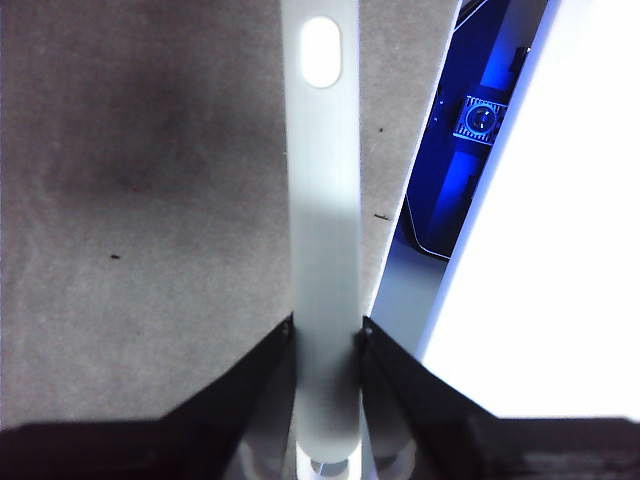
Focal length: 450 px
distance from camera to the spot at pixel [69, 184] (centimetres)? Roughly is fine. 26 cm
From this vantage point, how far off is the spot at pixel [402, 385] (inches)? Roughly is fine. 4 in
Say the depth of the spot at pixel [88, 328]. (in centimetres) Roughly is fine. 28 cm
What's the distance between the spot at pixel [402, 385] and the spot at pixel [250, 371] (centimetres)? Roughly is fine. 3 cm
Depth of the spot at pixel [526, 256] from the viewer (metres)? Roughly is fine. 0.25 m
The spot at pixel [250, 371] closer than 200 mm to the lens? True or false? true
